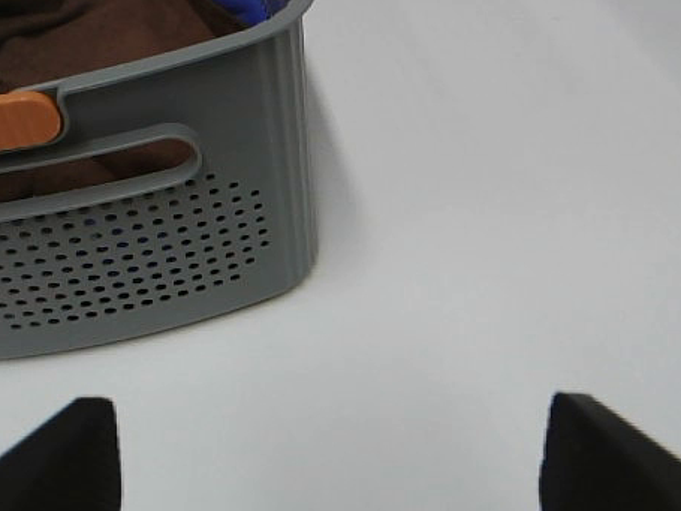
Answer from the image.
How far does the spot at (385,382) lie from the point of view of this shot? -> The spot at (385,382) sits 415 mm from the camera.
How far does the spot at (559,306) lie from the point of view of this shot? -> The spot at (559,306) sits 445 mm from the camera.
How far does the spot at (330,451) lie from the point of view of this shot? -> The spot at (330,451) sits 389 mm from the camera.
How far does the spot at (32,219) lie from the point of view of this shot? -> The spot at (32,219) sits 344 mm from the camera.
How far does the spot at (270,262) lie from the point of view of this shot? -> The spot at (270,262) sits 422 mm from the camera.
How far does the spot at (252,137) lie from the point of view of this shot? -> The spot at (252,137) sits 347 mm from the camera.
